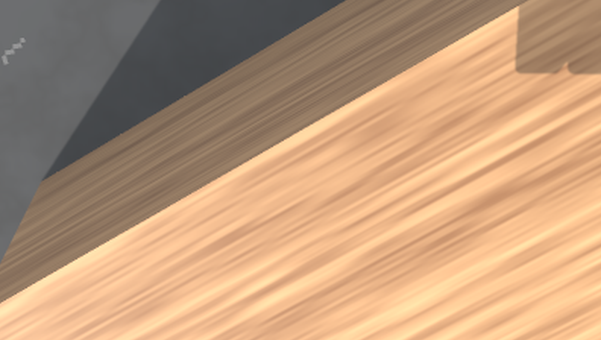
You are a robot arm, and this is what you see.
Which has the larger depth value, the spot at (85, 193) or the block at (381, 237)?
spot at (85, 193)

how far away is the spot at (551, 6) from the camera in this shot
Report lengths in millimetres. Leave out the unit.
140

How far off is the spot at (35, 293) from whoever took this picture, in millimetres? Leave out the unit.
152

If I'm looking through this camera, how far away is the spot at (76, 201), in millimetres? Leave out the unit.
175

